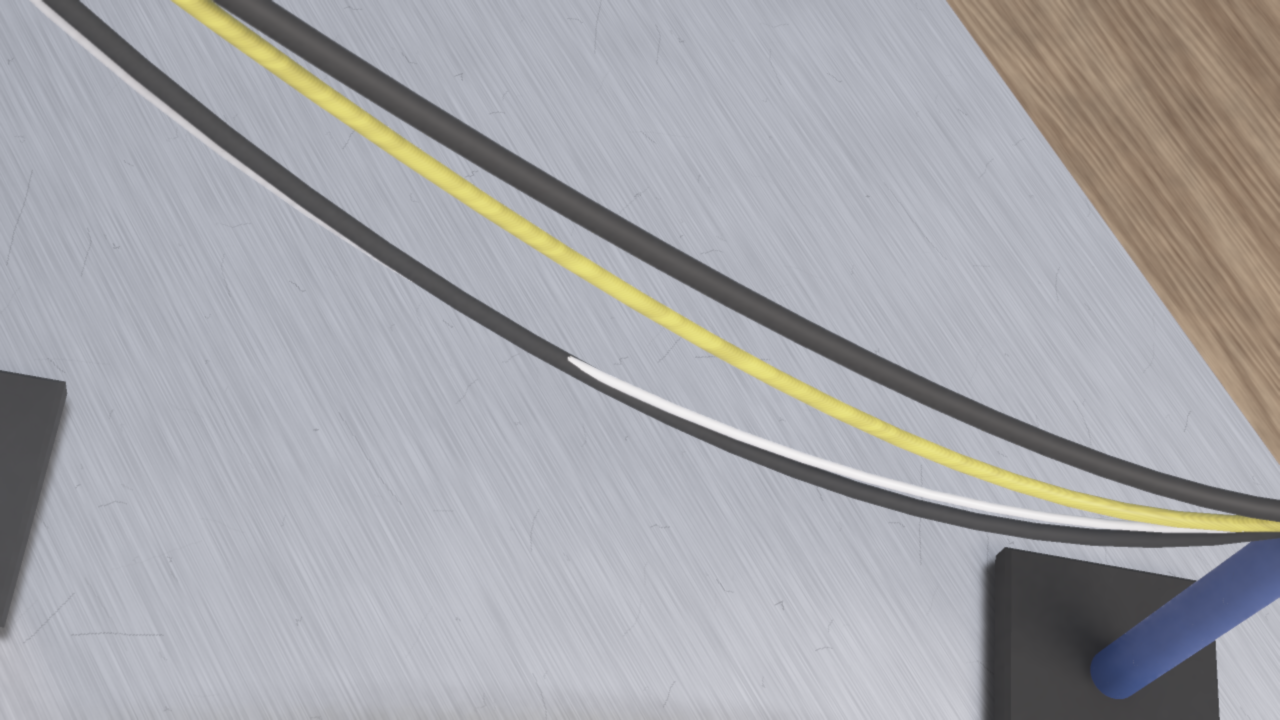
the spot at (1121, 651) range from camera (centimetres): 74
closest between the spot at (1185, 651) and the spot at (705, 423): spot at (705, 423)
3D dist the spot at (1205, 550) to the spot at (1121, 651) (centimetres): 10
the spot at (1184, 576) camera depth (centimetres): 81
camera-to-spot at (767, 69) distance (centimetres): 89
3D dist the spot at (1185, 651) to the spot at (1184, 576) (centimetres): 11
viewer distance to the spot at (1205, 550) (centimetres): 82
